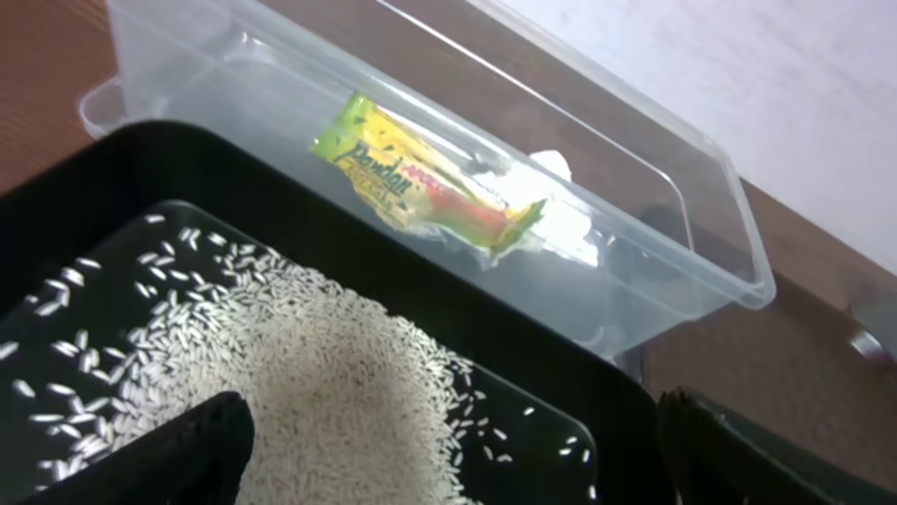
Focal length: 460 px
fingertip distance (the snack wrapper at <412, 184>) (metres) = 0.138
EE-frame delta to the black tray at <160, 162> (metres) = 0.122 to the left, 0.023 up and 0.116 forward
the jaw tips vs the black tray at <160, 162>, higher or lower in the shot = lower
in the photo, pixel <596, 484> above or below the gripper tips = below
